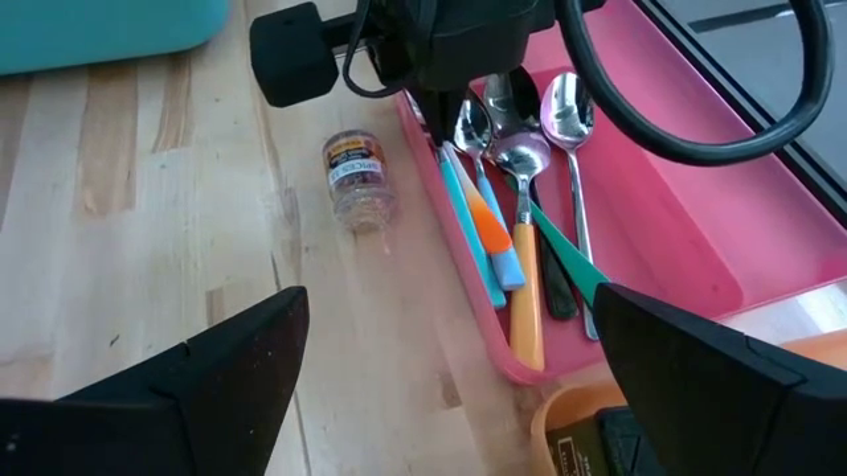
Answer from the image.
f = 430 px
is the gripper right of the cutlery seen at 565,105
no
According to the camera on the gripper, do we move up or down to point at the cutlery seen at 565,105?
up
In gripper-forward terms, how far away is the cutlery seen at 565,105 from the tips in inches?
9.3in
